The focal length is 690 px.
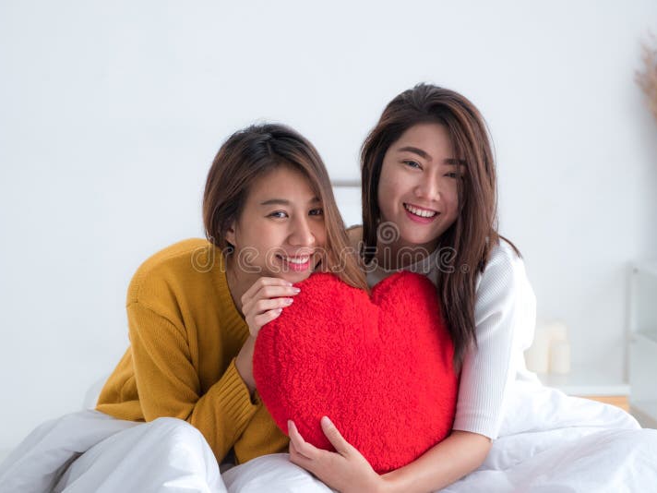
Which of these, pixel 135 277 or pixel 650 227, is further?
pixel 650 227

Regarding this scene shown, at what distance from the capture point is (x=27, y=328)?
8.46 ft

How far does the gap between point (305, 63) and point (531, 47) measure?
2.91 feet

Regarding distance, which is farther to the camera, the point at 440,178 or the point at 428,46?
the point at 428,46

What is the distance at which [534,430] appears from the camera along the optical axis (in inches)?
53.8

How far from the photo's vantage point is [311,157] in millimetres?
1226

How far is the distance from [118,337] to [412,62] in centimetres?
154

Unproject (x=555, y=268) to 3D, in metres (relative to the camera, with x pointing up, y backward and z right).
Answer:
(-0.09, -2.80, 0.92)

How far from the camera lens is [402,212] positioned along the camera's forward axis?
4.40 feet

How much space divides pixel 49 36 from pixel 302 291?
1832mm

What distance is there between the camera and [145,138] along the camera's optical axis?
2557mm

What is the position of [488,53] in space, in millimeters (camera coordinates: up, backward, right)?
(752, -2674, 623)

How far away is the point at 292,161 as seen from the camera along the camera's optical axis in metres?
1.21

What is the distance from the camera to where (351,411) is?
3.63 ft

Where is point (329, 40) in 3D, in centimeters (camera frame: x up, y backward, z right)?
(78, -261, 1)

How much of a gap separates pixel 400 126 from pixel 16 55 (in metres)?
1.77

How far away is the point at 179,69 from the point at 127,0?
302mm

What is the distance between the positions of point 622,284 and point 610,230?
0.77 feet

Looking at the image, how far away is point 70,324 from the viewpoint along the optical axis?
2590mm

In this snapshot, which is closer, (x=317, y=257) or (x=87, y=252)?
(x=317, y=257)

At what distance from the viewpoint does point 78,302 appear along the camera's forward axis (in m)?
2.58
